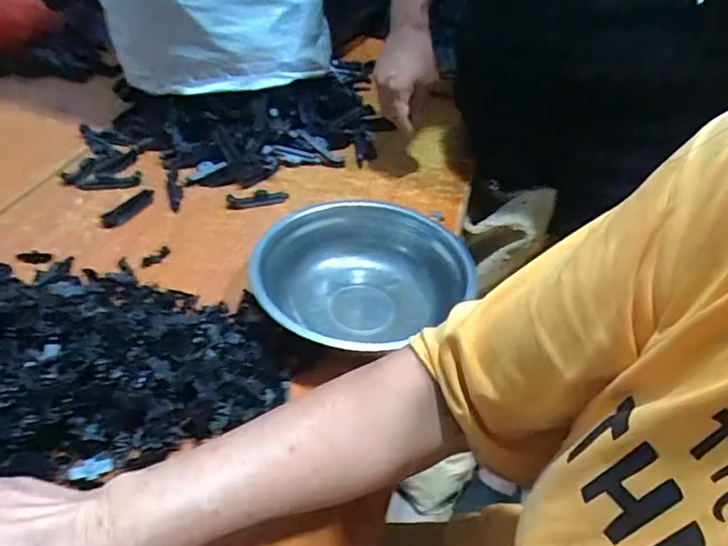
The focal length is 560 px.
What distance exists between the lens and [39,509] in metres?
0.298

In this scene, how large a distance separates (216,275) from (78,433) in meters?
0.222

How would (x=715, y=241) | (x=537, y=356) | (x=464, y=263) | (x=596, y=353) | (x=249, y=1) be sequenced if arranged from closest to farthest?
(x=715, y=241), (x=596, y=353), (x=537, y=356), (x=464, y=263), (x=249, y=1)

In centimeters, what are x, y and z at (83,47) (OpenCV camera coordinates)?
(-51.7, -41.6, 102.8)

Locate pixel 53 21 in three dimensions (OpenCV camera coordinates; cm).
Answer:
(-60.2, -48.8, 107.9)

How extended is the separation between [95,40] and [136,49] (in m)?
0.434

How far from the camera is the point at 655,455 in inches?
9.06

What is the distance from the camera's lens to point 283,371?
0.482 meters

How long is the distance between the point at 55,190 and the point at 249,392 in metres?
0.413

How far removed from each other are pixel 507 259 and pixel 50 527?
0.604 metres

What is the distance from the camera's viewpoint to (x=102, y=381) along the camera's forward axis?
411 millimetres

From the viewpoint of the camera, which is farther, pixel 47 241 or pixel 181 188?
pixel 181 188

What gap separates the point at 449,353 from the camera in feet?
1.091

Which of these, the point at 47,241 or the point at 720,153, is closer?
the point at 720,153

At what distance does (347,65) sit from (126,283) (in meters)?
0.598

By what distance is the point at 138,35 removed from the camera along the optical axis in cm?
67.0

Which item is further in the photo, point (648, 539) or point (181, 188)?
point (181, 188)

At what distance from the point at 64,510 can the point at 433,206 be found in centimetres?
53.7

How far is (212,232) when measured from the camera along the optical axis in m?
0.648

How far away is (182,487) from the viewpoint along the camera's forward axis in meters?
0.306

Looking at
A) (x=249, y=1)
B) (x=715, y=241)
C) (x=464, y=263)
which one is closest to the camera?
(x=715, y=241)

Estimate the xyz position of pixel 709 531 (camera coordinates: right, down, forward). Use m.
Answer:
(0.128, 0.096, 0.207)

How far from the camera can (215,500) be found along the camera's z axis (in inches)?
12.10
